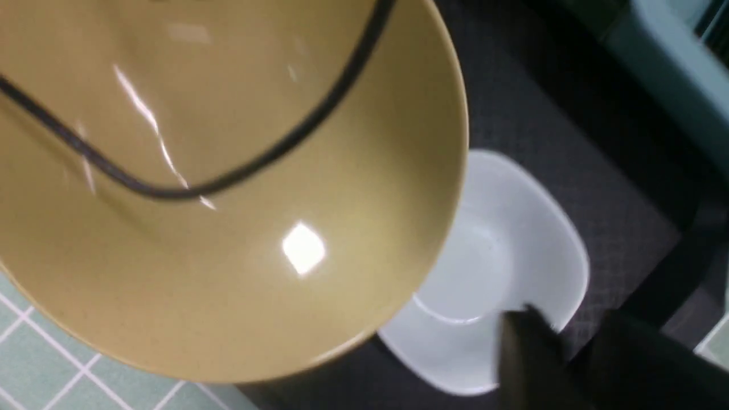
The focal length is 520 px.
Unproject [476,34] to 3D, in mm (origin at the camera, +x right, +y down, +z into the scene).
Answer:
(64, -113, 325)

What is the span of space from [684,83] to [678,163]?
0.317 feet

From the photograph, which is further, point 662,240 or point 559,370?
point 662,240

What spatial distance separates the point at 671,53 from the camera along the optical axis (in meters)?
0.246

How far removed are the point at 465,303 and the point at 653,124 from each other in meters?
0.167

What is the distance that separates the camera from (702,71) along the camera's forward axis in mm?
247

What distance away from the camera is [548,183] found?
332mm

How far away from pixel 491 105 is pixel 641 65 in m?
0.087

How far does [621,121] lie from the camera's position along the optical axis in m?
0.333

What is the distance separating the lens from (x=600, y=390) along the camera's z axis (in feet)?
0.348

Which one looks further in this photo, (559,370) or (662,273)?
(662,273)

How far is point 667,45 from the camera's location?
0.246m

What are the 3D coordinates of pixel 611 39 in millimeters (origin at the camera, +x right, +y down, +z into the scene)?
(144, -107, 316)

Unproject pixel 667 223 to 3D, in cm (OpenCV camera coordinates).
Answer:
(19.1, 0.6, 33.9)

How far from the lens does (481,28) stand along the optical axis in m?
0.325

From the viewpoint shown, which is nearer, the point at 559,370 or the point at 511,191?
the point at 559,370

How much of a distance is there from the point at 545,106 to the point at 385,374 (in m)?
0.199

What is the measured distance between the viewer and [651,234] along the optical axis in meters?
0.339

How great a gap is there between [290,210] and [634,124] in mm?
232

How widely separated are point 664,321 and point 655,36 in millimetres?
170

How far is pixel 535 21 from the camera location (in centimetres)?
32.4
